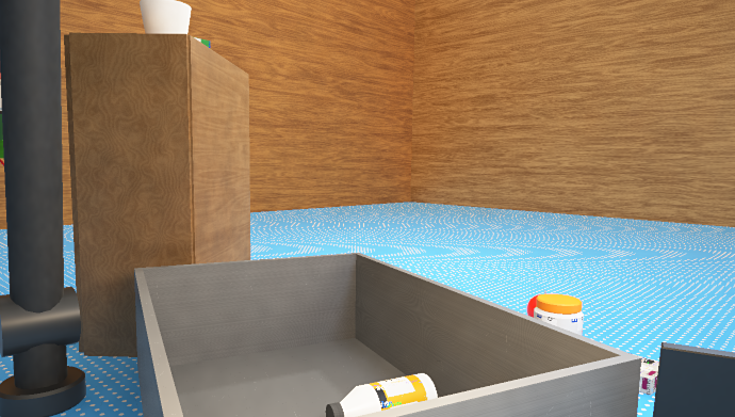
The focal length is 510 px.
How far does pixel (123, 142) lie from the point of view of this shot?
about 0.855 m
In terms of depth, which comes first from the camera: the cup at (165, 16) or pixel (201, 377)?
pixel (201, 377)
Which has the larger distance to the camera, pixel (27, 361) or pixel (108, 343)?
pixel (108, 343)
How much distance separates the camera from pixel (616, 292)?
about 1.397 m
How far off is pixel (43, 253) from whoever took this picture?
about 0.657 m
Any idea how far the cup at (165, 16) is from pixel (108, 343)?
about 0.596 m
